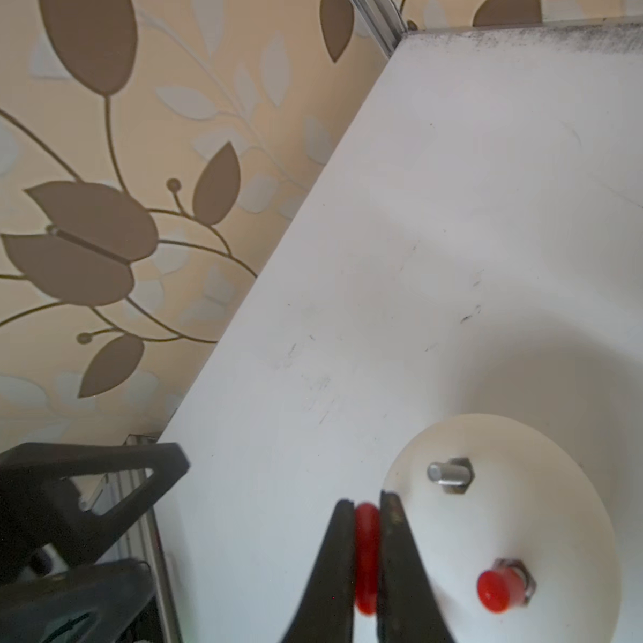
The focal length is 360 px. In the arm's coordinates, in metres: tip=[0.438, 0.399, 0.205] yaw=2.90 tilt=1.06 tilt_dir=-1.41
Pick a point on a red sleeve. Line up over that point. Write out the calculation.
Red sleeve: at (366, 548)
Going straight down, the gripper lands at: (473, 517)
Gap right in the image ≈ 0.012 m, after correcting for the viewing angle (in raw pixels, the point is left of the landing spot)
Gap up in the image ≈ -0.005 m
Image right, in the arm's axes = (cos(yaw), sin(yaw)) = (cos(2.90), sin(2.90)) = (-0.971, 0.239)
Image up, in the arm's axes = (-sin(yaw), cos(yaw)) = (-0.239, -0.971)
Move = gap right × image right + gap up × image up = 0.012 × (-0.971, 0.239) + (-0.005) × (-0.239, -0.971) = (-0.010, 0.008) m
Goal = tip + move = (0.438, 0.399) + (-0.010, 0.008) = (0.428, 0.407) m
Distance to move = √((-0.010)² + 0.008²) = 0.013 m
Lined up to begin with (within 0.02 m)? 0.013 < 0.02, so yes
